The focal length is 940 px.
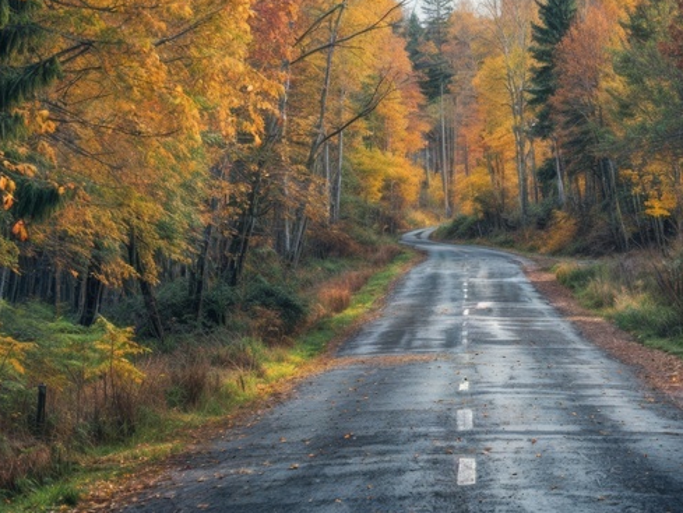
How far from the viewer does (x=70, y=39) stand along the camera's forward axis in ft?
42.9

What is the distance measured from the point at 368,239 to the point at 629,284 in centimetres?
2599

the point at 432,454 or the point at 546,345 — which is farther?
the point at 546,345

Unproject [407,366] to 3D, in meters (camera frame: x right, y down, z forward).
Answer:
(1.22, 2.04, 17.41)

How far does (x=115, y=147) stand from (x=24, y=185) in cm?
316

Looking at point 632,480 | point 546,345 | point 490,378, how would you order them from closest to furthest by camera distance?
point 632,480, point 490,378, point 546,345

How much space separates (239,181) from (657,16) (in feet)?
53.2

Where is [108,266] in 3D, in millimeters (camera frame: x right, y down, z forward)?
(-3854, 168, 16471)

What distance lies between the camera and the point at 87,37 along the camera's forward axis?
500 inches

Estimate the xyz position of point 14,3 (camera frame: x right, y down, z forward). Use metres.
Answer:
(-3.47, -2.72, 10.75)

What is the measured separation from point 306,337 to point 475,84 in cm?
4374

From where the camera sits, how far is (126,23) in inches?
494

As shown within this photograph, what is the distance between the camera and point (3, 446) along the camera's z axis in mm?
10499

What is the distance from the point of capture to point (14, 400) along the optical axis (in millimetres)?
12433

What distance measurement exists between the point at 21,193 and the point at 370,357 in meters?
9.85

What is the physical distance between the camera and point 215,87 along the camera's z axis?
13818 mm

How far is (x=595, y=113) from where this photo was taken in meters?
44.4

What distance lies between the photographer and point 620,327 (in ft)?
77.0

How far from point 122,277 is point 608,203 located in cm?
3463

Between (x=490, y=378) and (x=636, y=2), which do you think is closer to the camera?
(x=490, y=378)

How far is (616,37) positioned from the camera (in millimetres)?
43641

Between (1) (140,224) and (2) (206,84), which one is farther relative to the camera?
(1) (140,224)

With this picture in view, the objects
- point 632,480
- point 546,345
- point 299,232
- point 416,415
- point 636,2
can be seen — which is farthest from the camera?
point 636,2
